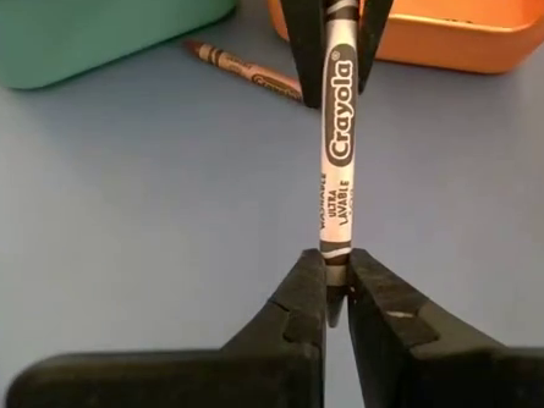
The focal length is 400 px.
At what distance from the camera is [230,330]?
158 millimetres

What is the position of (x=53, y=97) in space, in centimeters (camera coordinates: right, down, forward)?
(-10.9, -5.4, 20.5)

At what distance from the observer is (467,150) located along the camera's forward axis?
0.614ft

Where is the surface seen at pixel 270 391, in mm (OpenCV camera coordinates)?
(0, 17, 35)

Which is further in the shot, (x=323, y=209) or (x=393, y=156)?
(x=393, y=156)

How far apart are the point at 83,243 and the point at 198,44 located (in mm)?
114

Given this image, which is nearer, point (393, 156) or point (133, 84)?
point (393, 156)

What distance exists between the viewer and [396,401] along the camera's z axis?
0.210 ft

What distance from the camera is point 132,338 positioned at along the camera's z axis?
158 mm

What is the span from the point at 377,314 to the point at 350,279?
0.021 m

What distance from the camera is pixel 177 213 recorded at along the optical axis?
17.9 cm

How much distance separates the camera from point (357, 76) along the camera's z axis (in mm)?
96

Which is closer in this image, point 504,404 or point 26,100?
point 504,404

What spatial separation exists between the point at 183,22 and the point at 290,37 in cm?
12.8

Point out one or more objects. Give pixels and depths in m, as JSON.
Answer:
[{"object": "orange tray", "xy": [443, 33], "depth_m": 0.174}]

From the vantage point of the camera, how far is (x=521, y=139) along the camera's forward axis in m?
0.189

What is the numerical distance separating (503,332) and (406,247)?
0.051 meters

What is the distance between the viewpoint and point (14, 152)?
193 millimetres
